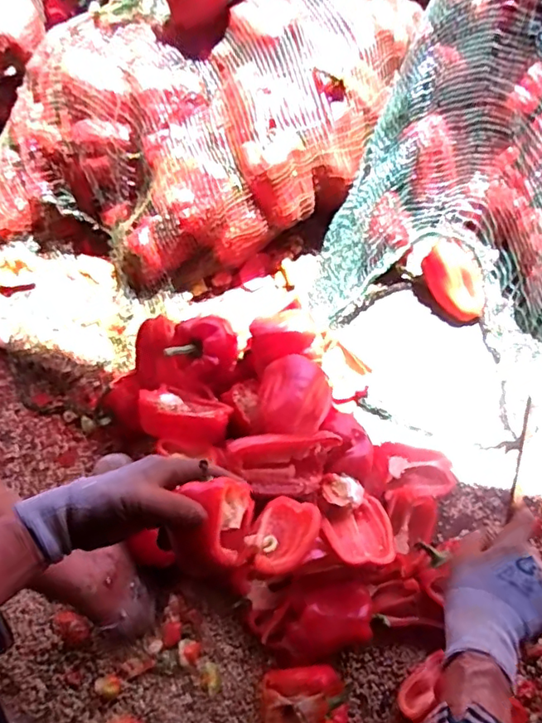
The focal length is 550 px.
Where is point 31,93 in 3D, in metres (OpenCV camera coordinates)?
(-0.350, -0.378, 0.920)

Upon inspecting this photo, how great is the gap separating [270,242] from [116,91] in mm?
292

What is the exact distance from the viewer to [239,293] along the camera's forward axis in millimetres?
909

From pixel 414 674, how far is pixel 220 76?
85.5 cm

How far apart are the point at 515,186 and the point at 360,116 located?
0.25m

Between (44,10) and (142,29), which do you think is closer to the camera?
(142,29)

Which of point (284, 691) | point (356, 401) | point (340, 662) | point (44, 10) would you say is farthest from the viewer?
point (44, 10)

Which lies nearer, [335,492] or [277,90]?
[335,492]

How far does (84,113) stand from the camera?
0.88 meters

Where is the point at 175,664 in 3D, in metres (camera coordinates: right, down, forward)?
(-0.121, 0.381, 0.630)

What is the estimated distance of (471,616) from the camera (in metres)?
0.38

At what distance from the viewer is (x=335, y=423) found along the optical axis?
691 millimetres

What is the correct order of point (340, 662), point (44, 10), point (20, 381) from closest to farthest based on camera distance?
point (340, 662) < point (20, 381) < point (44, 10)

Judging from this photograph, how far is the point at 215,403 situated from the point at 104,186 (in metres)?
0.39

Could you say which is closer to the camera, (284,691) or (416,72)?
(284,691)

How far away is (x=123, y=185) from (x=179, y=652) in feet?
2.19

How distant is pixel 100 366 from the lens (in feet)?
2.77

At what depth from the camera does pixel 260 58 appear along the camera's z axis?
2.859 ft

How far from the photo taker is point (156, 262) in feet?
2.84

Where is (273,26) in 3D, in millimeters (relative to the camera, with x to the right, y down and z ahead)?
(8, -467, 902)

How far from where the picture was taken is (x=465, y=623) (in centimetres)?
38.2

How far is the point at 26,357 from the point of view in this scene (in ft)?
2.86

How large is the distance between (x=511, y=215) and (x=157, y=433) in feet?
1.98
